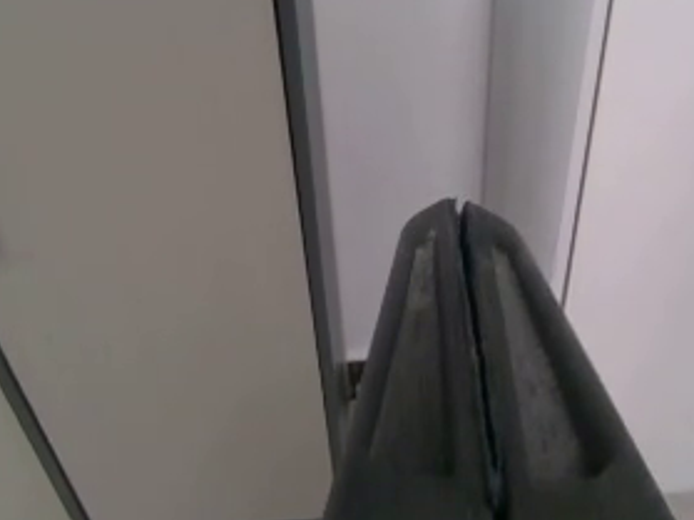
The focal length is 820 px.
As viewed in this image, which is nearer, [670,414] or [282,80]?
[282,80]

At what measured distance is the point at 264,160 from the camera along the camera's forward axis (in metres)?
0.498

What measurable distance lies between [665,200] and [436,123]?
301 millimetres

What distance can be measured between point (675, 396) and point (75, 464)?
497mm

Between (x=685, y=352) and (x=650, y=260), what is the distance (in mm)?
110

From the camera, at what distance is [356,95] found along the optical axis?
76.9 cm

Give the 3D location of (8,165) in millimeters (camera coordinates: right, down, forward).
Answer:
(-200, -56, 494)

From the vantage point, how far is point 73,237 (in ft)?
1.737

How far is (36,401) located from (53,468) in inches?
3.23

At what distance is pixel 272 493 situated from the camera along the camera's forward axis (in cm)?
71.4

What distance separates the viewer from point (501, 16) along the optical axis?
0.680 meters

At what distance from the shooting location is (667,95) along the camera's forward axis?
1.573 ft

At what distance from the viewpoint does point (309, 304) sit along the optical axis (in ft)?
1.886

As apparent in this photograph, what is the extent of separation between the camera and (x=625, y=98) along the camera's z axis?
480 millimetres

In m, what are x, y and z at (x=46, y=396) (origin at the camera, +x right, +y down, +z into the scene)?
(-0.225, 0.103, 0.623)

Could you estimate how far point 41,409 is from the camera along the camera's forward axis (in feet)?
2.075

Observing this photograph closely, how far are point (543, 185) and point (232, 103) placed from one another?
0.239 metres

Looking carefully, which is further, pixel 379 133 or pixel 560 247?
pixel 379 133

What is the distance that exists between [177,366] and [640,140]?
1.186 feet

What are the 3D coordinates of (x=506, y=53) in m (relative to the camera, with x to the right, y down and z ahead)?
(0.135, -0.174, 0.680)
